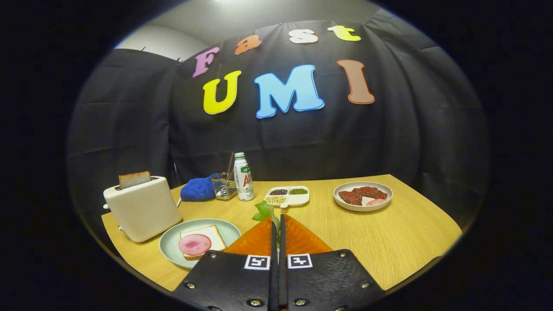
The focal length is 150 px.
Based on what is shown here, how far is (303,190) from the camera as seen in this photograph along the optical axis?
540 mm

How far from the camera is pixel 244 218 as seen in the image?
0.359m

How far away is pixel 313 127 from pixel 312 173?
256 millimetres

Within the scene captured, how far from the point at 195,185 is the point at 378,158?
839 millimetres

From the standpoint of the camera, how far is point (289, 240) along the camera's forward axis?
0.090m

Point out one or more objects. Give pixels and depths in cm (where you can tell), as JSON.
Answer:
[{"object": "greens", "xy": [266, 210]}, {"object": "table", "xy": [390, 242]}, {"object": "wire rack", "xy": [225, 187]}, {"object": "blue cloth", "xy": [198, 189], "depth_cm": 50.3}, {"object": "toast", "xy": [134, 179]}, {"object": "pink ham round", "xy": [195, 243]}]

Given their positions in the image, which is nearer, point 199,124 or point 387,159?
point 387,159

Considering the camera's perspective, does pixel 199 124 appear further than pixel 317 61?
Yes

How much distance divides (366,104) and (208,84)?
3.151 feet

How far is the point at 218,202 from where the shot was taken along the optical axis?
470mm

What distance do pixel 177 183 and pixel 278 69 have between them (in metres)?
1.184

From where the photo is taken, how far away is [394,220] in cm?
24.0

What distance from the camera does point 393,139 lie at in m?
0.538

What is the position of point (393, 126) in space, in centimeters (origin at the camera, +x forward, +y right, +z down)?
(52.5, 56.9, -16.8)

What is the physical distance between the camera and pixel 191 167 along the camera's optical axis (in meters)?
0.895

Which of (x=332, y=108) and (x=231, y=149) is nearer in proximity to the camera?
(x=332, y=108)

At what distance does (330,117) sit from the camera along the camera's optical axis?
0.613 meters

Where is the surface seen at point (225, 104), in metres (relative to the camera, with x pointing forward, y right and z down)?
(0.769, -0.303, -0.348)
